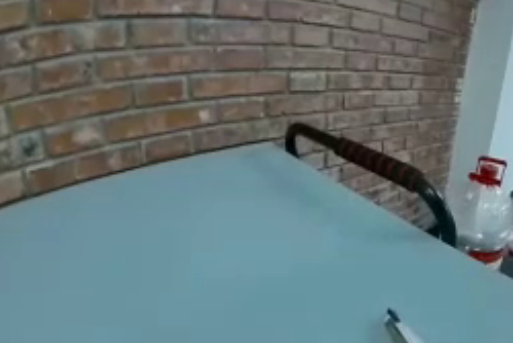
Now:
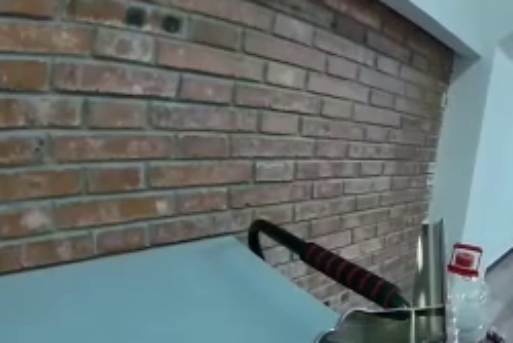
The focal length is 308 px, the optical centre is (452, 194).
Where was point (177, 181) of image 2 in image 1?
[217, 92]
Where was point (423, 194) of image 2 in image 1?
[451, 110]
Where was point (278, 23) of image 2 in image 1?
out of view
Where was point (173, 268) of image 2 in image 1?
[218, 168]
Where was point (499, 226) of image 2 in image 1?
out of view
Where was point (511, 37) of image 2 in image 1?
out of view
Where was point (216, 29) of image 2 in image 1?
out of view
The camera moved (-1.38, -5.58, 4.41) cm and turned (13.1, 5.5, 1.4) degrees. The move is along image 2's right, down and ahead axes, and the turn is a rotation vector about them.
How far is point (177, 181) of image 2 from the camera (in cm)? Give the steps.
Same point in image 1: (217, 92)
Lens distortion: too large to triangulate
Depth ≈ 49.8 cm
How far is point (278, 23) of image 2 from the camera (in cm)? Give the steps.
Same point in image 1: out of view, so can't triangulate
Depth ≈ 60.4 cm
